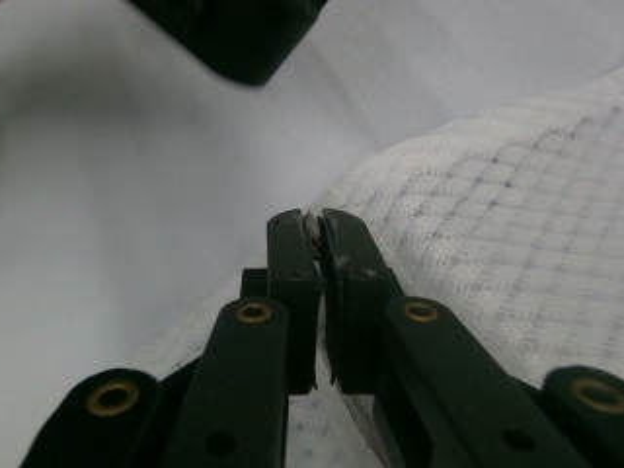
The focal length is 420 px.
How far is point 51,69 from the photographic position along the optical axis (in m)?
0.200

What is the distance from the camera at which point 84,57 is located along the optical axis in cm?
19.9

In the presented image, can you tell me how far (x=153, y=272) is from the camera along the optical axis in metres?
0.144

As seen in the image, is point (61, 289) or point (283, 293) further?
point (61, 289)

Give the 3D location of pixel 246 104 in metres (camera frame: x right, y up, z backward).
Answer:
(-0.027, 0.053, -0.170)

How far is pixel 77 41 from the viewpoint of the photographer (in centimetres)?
20.5

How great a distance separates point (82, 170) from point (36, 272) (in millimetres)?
45

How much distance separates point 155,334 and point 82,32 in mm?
168

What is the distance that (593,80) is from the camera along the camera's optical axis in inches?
5.48

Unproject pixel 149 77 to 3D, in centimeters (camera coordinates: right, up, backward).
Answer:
(-7.3, 7.0, -18.5)

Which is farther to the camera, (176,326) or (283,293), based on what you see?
(176,326)

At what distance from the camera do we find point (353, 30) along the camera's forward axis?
0.576 feet

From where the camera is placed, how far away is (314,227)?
4.08 inches

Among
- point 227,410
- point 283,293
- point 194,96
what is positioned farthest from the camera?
point 194,96

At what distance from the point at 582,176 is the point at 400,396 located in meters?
0.098

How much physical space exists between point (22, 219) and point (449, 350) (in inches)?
6.79

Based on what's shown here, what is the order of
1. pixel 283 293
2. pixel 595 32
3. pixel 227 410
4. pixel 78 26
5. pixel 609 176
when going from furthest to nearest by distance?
pixel 78 26, pixel 595 32, pixel 609 176, pixel 283 293, pixel 227 410

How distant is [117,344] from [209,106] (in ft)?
0.324

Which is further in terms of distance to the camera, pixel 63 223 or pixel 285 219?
pixel 63 223

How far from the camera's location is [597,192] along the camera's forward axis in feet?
0.413

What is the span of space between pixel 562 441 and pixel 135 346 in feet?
0.397

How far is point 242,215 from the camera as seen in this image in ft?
0.489

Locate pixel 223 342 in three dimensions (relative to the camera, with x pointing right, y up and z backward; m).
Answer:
(-0.014, -0.016, -0.063)
